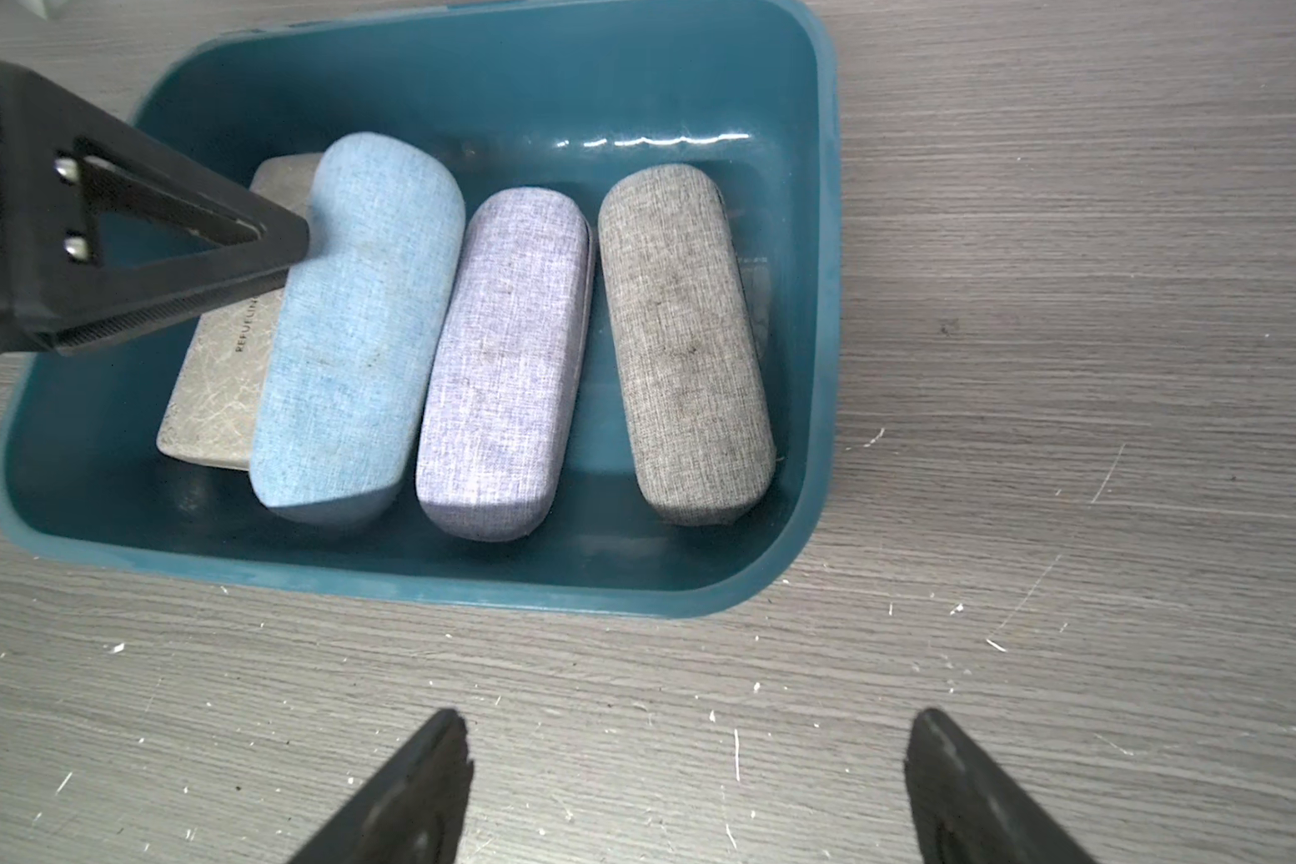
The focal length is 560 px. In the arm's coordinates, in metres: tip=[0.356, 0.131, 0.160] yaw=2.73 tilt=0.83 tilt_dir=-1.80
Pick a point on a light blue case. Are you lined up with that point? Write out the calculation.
Light blue case: at (361, 325)
Where the gripper would land if it went straight down: (778, 676)
Gap right in the image ≈ -0.163 m
Gap up in the image ≈ 0.125 m
Image right, in the arm's axes = (cos(yaw), sin(yaw)) = (cos(2.73), sin(2.73)) = (-0.916, 0.400)
Image up, in the arm's axes = (-sin(yaw), cos(yaw)) = (-0.400, -0.916)
Move = gap right · image right + gap up · image up = -0.163 · (-0.916, 0.400) + 0.125 · (-0.400, -0.916) = (0.099, -0.180) m
New position = tip + move = (0.356, 0.131) + (0.099, -0.180) = (0.455, -0.049) m
Length of the move = √(0.099² + (-0.180)²) = 0.205 m
Lined up (within 0.02 m)? 0.205 ≥ 0.02, so no
